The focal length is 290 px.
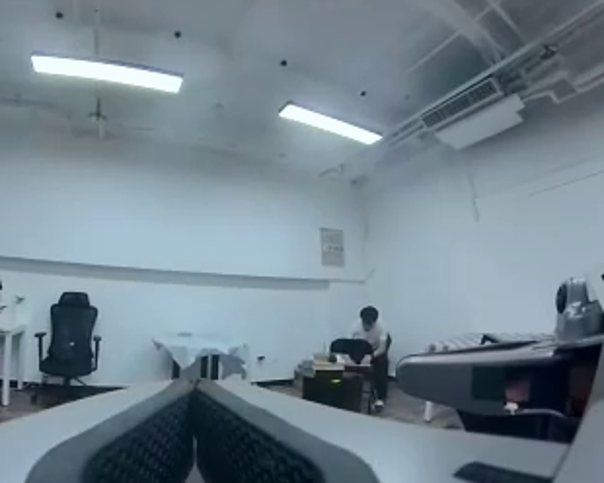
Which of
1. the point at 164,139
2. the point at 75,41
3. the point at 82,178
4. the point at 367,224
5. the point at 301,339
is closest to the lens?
the point at 75,41

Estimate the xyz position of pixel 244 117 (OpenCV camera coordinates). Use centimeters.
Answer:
(-67.2, -161.4, 363.1)

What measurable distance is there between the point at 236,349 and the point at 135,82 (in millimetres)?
2604

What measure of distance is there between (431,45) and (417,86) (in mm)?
646

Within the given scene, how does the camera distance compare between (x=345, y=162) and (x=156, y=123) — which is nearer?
(x=156, y=123)

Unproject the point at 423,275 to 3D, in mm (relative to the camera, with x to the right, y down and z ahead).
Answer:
(1703, 466, 4285)

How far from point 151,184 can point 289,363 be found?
3.06m

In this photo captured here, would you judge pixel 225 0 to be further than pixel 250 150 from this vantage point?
No

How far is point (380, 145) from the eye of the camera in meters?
4.17

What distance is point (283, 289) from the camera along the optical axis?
415.9 cm

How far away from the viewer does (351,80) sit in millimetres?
3277

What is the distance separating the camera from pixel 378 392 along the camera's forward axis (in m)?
3.50

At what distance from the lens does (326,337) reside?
446.0cm

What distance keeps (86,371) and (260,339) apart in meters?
2.21

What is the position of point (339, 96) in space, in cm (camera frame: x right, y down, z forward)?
(53.7, -174.0, 352.5)

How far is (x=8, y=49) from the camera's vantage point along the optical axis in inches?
61.55

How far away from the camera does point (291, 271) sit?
13.891 ft

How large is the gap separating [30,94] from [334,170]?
4278 millimetres

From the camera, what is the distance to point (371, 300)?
4895mm

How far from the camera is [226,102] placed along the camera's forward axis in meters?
3.30

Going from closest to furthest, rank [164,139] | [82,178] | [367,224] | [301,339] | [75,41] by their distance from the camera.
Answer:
[75,41] → [82,178] → [164,139] → [301,339] → [367,224]

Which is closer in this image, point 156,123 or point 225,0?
point 225,0

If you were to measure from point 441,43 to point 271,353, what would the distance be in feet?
13.53
